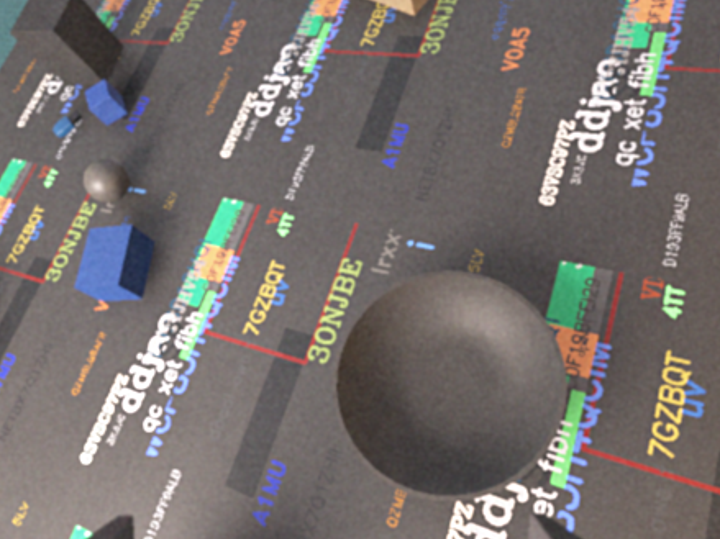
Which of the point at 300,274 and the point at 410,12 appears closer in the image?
the point at 300,274

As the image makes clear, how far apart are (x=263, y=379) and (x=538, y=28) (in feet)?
1.187

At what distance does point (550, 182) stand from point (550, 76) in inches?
3.82

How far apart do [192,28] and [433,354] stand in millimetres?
448

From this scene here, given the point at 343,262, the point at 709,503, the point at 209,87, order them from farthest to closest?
the point at 209,87 > the point at 343,262 > the point at 709,503

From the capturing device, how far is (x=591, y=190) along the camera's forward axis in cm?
39.8

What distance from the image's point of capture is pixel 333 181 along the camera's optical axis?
46.3 centimetres

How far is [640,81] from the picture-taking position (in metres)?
0.421

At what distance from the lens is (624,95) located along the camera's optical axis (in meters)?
0.420

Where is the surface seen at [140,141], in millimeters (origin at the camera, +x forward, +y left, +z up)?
(548, 221, 128)

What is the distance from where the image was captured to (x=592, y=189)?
0.398 metres

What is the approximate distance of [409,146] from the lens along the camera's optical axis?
17.93 inches

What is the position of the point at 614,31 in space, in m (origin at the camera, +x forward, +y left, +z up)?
(0.444, -0.199, 0.186)

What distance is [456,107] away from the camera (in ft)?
1.502

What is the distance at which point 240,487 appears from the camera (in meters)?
0.381

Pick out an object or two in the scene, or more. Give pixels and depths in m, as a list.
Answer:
- bowl (450, 385): 0.366 m
- ball (107, 181): 0.493 m
- box (68, 38): 0.547 m
- USB stick (66, 123): 0.579 m
- block (115, 262): 0.450 m

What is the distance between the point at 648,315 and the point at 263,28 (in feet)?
1.455
